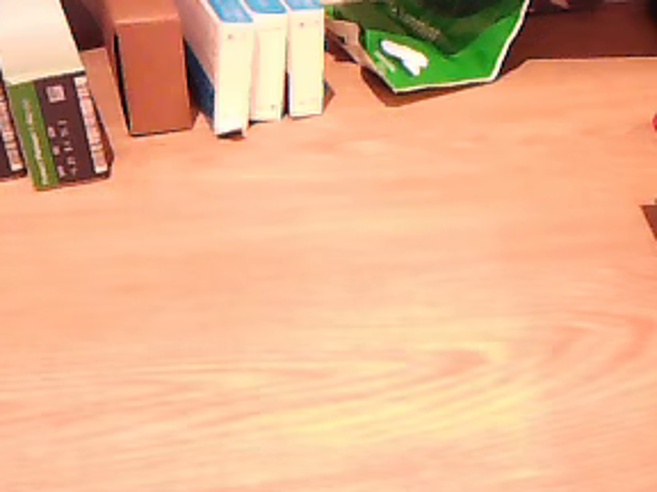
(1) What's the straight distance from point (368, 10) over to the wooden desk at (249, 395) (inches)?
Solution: 12.0 inches
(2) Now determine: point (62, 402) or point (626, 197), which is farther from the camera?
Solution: Point (626, 197)
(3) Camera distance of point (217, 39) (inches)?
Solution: 18.8 inches
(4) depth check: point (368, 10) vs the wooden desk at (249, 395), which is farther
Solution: Point (368, 10)
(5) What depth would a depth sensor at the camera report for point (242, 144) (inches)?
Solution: 19.2 inches
